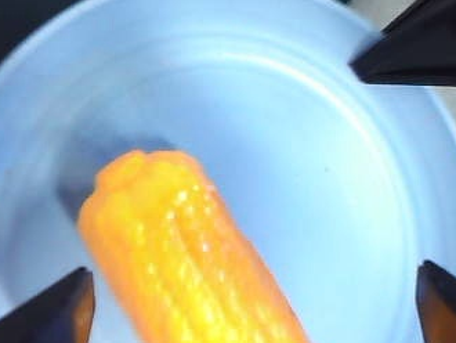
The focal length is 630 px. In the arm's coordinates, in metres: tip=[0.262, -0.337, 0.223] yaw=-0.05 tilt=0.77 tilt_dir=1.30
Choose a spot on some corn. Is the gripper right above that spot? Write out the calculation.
Corn: pixel (207, 311)
Going straight down, the gripper lands at: (202, 325)
Error right in the picture ≈ 0.002 m
Error up in the picture ≈ 0.005 m
Picture right, in the arm's axes = (cos(yaw), sin(yaw)) = (cos(-0.05), sin(-0.05)) = (0.999, -0.050)
Picture up, in the arm's axes = (-sin(yaw), cos(yaw)) = (0.050, 0.999)
Move = error right × picture right + error up × picture up = 0.002 × (0.999, -0.050) + 0.005 × (0.050, 0.999) = (0.002, 0.005) m
New position = tip + move = (0.262, -0.337) + (0.002, 0.005) = (0.264, -0.332) m
Length of the move = √(0.002² + 0.005²) = 0.005 m
Lined up (within 0.02 m)? 0.005 < 0.02, so yes
